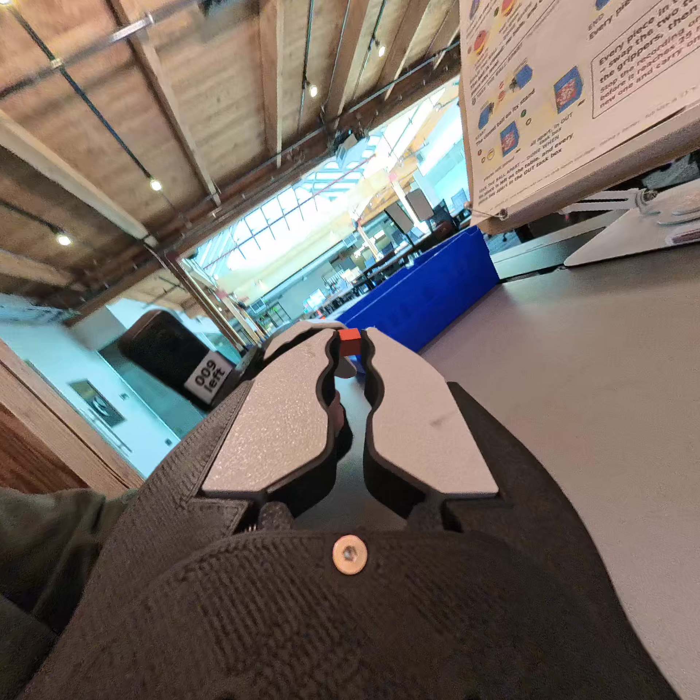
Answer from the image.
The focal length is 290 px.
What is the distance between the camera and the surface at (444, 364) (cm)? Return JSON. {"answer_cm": 35.6}
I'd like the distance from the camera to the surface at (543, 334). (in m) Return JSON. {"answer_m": 0.276}
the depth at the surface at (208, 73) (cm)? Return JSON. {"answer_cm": 308.0}
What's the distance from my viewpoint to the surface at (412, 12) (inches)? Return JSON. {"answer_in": 164.2}
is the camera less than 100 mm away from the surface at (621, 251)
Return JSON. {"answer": false}
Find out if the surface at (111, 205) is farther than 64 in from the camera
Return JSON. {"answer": true}
